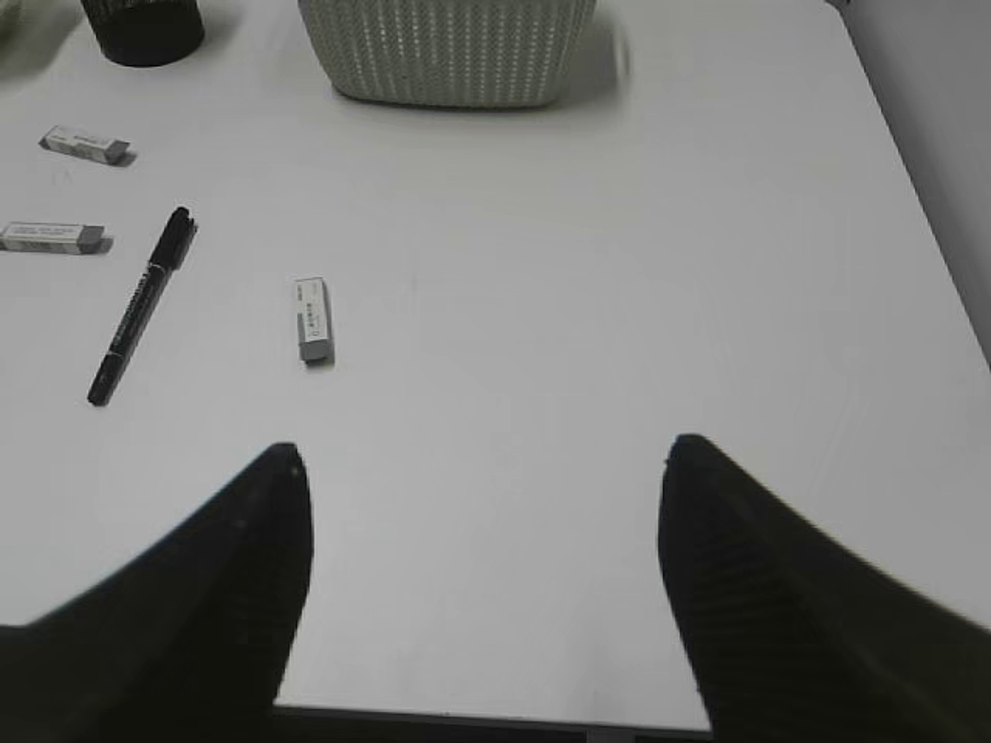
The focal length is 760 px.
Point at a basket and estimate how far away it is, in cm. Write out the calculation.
Position in the image: (449, 48)
Edge pixels: (316, 54), (572, 54)
Size in the image = 572 - 316 = 256 px
Physical size: about 17.1 cm
Distance from the camera = focal length * physical size / size in the image = 760 * 17.1 / 256 = 50.8 cm
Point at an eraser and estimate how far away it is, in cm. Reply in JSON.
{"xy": [312, 319], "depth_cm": 41.1}
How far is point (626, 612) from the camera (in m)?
0.332
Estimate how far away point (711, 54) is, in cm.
58.9
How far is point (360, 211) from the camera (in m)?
0.477
